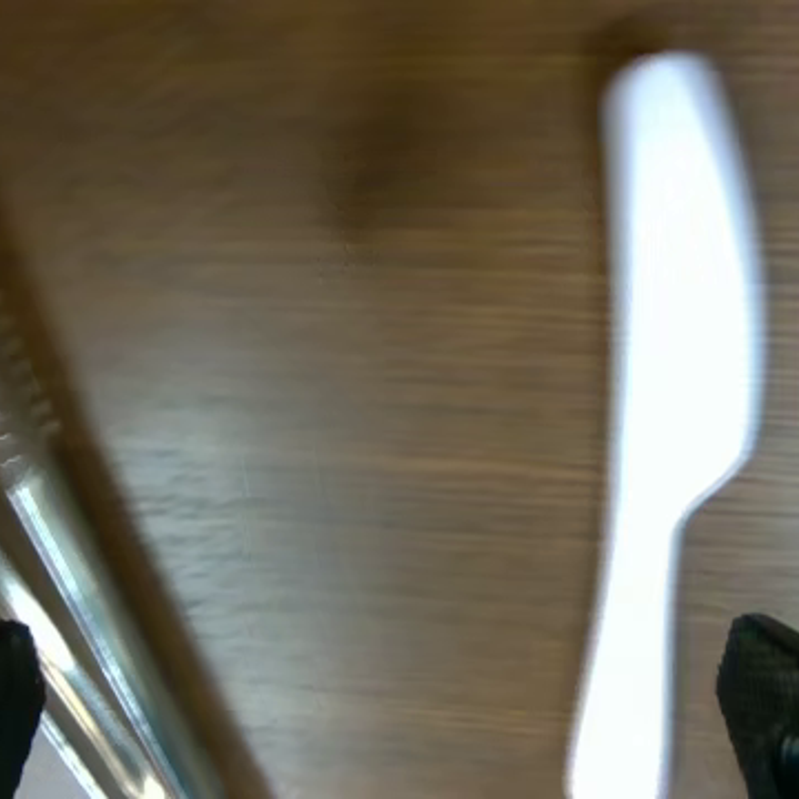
[request] Work out how far left or right the white plastic utensil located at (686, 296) is from the claw. Reply in plain English.
[reply] Something like 5.0 centimeters right.
[request] What's the forward offset of the white plastic utensil from the fingertips along the tool axis? Reply in plain English.
[reply] Estimated 4.4 centimeters.
